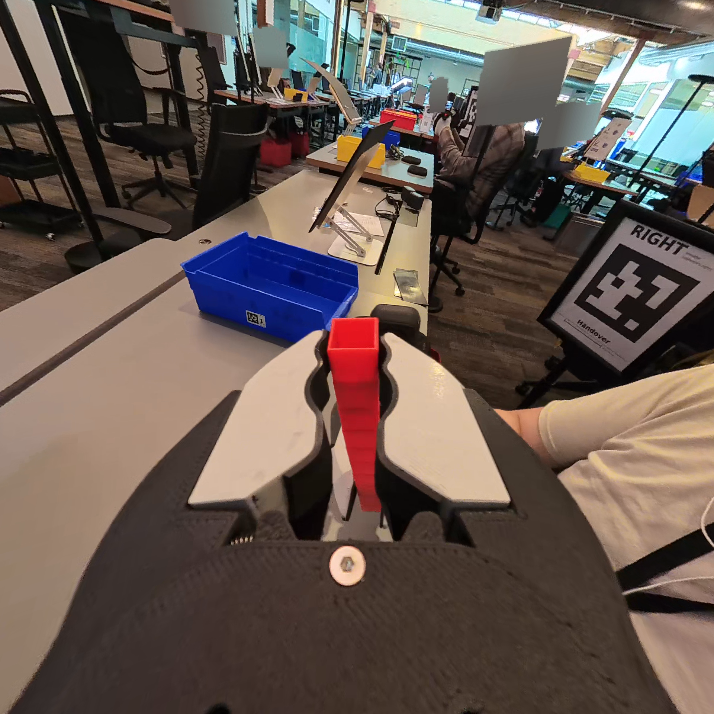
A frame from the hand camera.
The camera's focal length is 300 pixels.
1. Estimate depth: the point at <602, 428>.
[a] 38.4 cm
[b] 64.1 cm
[a]
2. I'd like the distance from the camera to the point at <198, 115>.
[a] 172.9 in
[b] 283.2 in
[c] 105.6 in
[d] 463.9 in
[a]
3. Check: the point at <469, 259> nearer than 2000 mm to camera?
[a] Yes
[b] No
[b]
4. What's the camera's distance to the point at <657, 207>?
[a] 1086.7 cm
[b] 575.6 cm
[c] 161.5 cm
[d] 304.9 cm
[d]
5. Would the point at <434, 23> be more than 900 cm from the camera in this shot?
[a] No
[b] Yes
[a]
